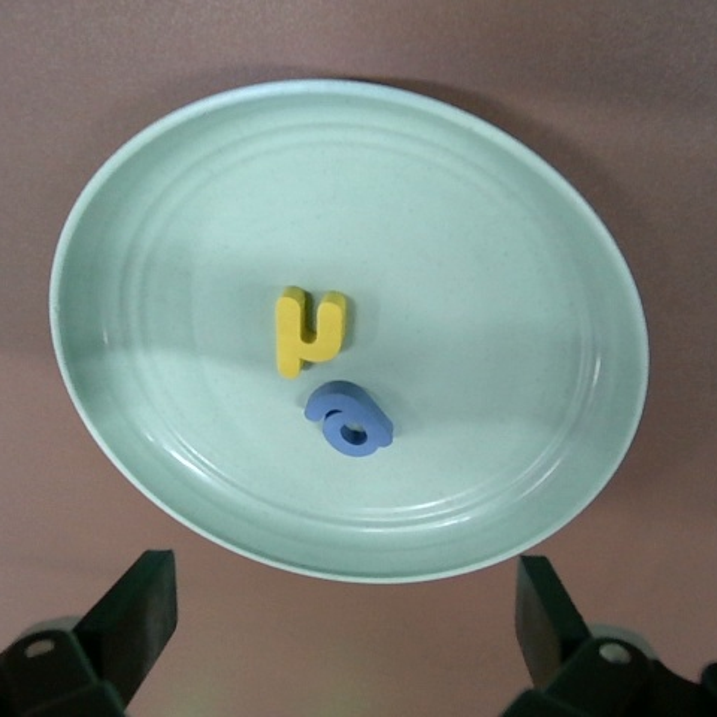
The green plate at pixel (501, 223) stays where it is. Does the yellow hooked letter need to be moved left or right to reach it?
right
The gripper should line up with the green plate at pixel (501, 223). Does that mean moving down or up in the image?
up
